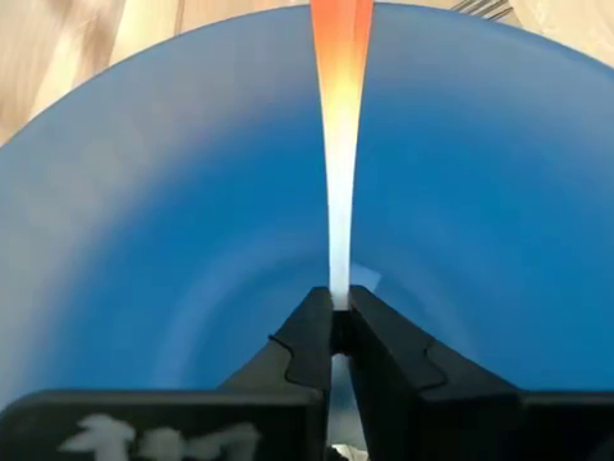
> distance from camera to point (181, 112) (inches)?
The camera is 5.1 inches from point (181, 112).
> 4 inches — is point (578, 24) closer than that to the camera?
no
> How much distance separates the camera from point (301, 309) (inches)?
3.5 inches, roughly.
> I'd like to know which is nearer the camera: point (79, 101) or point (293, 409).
Point (293, 409), by the look of it.
